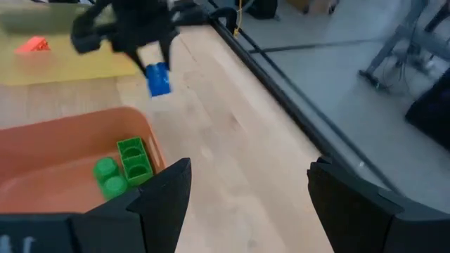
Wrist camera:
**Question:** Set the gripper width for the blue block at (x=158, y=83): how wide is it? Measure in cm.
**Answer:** 3.2 cm

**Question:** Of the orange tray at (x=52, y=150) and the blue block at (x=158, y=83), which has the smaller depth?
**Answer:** The orange tray

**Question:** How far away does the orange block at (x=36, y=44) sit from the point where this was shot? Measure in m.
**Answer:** 0.416 m

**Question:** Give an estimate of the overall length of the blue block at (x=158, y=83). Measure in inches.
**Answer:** 2.0 in

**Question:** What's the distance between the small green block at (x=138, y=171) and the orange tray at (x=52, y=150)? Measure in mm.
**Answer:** 112 mm

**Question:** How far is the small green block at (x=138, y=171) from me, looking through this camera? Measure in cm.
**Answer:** 29.5 cm

